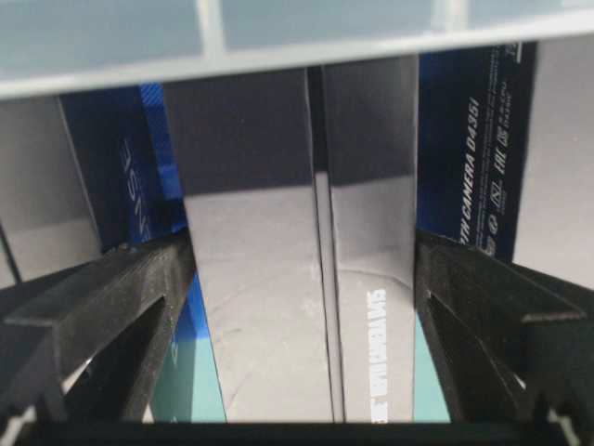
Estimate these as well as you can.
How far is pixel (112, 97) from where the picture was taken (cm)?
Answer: ~17.5 cm
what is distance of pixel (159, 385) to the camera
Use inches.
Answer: ~7.3 in
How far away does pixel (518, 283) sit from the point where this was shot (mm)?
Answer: ~111 mm
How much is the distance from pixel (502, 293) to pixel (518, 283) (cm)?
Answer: ~0.6 cm
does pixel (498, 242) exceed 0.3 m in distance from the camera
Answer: No
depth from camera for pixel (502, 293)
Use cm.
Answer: ~10.7 cm
